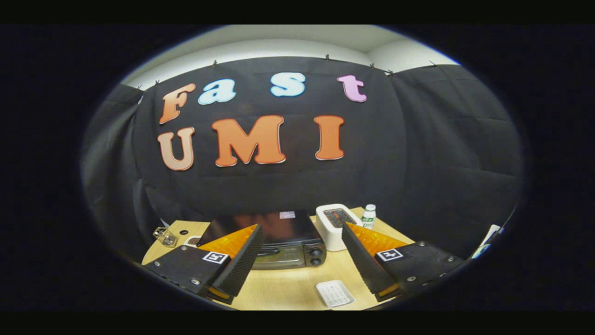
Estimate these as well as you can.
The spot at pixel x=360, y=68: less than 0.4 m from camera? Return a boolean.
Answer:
false
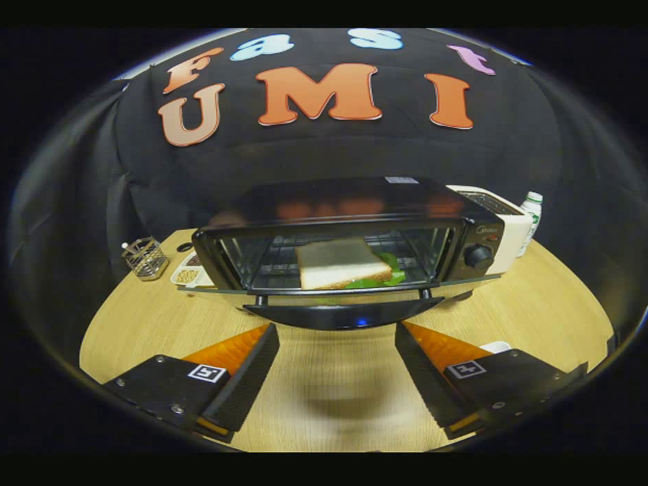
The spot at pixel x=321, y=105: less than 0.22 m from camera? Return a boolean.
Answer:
false
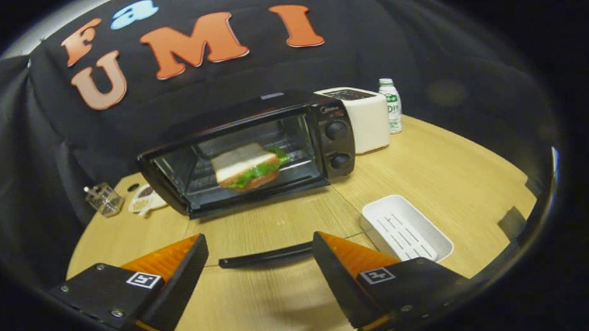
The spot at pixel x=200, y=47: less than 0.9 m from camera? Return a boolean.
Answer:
true
